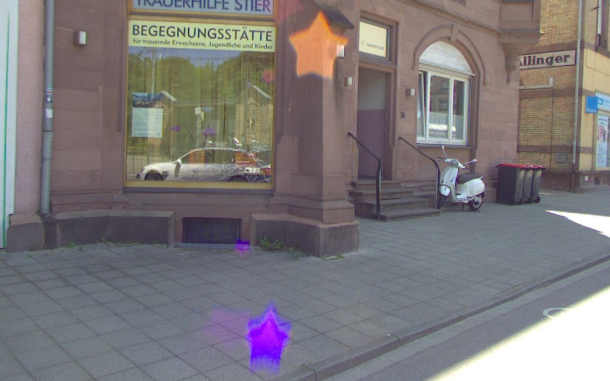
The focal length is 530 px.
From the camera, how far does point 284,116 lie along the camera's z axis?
286 inches

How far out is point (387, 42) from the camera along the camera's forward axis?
11.4 m

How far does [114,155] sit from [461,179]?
26.7 feet

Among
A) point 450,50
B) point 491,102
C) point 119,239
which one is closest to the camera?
point 119,239

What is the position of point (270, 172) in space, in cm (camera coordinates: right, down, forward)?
(-51, -25, 767)

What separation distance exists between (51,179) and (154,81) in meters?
2.09

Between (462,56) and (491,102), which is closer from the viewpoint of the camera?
(462,56)

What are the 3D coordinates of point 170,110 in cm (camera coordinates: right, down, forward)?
(-201, -114, 761)

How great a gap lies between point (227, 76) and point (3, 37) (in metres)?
3.06

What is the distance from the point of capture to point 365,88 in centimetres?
1211

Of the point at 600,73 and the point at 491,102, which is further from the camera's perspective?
the point at 600,73

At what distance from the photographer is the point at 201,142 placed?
7703 mm

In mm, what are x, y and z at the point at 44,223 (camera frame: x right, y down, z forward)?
(-3111, 383, 6048)

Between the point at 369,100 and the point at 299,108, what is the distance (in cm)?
514

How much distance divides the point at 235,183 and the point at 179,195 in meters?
0.80

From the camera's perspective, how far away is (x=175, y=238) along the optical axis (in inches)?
274

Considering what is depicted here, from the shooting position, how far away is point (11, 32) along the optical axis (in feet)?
18.9

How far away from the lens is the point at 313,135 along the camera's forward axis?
275 inches

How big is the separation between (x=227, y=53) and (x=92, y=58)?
2.00 m

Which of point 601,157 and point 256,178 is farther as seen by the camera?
point 601,157

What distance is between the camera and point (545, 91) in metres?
21.3

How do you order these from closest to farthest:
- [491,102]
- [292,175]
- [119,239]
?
[119,239] → [292,175] → [491,102]

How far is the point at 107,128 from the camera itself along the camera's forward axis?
22.1ft
